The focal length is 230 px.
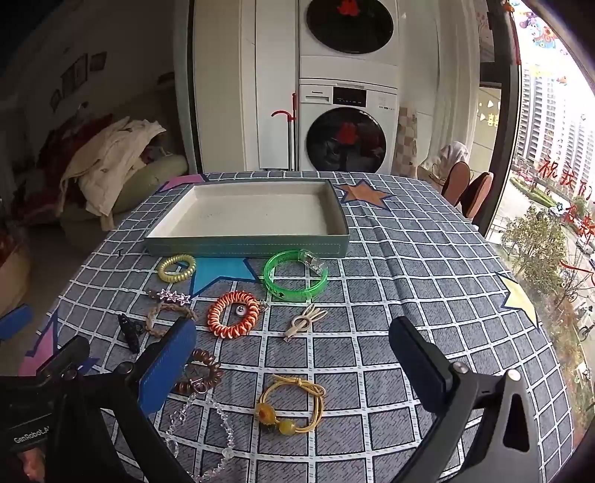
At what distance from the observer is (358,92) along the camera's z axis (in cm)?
104.9

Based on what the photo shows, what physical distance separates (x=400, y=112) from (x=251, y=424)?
1.591 meters

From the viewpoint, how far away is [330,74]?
1005mm

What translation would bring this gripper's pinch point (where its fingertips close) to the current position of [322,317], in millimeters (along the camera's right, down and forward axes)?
(31, 30, 101)

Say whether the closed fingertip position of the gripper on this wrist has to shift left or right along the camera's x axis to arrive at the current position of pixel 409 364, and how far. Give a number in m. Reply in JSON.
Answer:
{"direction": "right", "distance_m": 0.047}

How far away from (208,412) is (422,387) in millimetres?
164

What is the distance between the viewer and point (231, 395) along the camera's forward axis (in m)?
0.162

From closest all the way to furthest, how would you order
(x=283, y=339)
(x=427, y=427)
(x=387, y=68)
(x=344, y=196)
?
1. (x=427, y=427)
2. (x=283, y=339)
3. (x=344, y=196)
4. (x=387, y=68)

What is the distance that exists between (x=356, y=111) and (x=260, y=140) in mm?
632

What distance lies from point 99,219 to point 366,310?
131.8 cm

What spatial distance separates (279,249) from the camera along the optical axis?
295 mm

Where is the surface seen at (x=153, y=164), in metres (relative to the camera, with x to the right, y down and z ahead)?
(-0.721, -0.470, 0.978)

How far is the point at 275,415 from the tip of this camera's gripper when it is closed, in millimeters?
85

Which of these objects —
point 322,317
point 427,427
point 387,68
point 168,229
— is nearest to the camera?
point 427,427

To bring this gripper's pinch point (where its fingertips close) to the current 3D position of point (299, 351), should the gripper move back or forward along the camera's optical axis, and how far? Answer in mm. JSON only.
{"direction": "forward", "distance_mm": 69}

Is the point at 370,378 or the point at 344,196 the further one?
the point at 344,196

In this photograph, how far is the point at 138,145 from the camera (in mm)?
929

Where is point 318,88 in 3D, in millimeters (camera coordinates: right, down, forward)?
(160, -961, 1067)

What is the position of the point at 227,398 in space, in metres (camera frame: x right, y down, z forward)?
(-0.054, 0.122, 0.159)

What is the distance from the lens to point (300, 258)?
0.296 meters

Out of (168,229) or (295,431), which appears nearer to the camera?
(295,431)

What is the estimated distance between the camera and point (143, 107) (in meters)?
1.134

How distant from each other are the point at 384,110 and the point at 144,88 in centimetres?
212.9

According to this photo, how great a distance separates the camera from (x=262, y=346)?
201 millimetres

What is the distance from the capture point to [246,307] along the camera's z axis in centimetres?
23.4

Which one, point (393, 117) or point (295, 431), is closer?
point (295, 431)

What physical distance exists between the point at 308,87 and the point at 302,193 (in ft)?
3.418
